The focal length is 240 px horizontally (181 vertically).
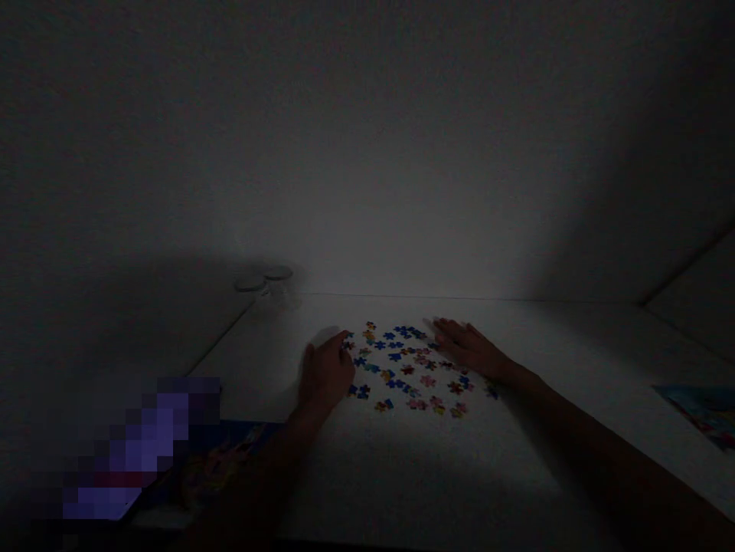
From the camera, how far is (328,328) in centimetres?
48.7

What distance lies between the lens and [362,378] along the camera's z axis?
38.2cm

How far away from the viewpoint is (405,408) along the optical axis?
33.6cm

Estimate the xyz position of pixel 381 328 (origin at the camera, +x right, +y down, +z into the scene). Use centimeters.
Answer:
(2.8, 14.2, 48.7)

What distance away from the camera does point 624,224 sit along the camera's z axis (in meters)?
0.47

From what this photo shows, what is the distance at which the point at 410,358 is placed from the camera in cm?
41.6

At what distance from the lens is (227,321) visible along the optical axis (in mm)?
466

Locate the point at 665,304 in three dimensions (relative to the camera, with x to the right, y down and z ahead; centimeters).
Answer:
(62.1, 7.9, 48.2)

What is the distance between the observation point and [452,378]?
379 mm

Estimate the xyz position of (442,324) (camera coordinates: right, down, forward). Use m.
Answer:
(0.151, 0.129, 0.476)

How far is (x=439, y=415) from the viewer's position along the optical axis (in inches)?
12.87

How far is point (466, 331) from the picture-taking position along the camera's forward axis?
0.44m
